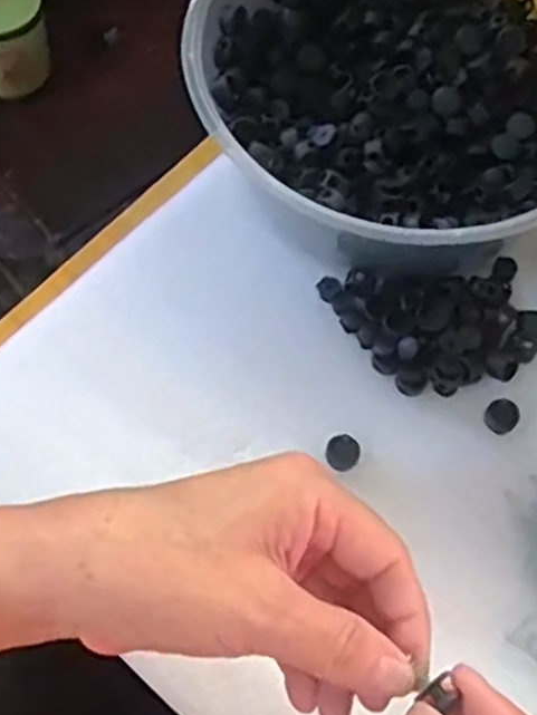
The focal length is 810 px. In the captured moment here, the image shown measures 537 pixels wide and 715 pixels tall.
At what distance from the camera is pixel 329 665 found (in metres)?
0.27

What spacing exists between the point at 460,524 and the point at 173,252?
224 mm

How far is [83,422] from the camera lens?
17.86 inches

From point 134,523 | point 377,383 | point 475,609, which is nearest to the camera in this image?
point 134,523

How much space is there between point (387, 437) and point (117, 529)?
8.23 inches

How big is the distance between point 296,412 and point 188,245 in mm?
120

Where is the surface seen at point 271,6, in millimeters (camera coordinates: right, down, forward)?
(2, -219, 488)

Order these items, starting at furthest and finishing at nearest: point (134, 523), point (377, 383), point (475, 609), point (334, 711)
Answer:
1. point (377, 383)
2. point (475, 609)
3. point (334, 711)
4. point (134, 523)

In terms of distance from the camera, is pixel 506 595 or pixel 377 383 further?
pixel 377 383

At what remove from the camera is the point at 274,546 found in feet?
0.89

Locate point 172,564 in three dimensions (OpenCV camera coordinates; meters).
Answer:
(-0.029, 0.063, 0.253)

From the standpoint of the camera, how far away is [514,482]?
42.4 cm

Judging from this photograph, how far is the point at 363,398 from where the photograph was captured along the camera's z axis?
1.459 feet

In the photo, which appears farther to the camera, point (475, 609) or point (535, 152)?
point (535, 152)

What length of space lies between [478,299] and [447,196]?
61 mm

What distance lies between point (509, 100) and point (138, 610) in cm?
37.8

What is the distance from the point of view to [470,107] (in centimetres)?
47.2

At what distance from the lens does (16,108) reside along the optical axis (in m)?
0.83

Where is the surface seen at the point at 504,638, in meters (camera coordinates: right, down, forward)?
(0.116, 0.138, 0.400)

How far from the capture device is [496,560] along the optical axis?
412 millimetres

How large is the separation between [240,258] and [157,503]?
0.771 feet

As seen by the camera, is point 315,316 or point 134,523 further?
point 315,316

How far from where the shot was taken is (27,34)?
2.384 ft
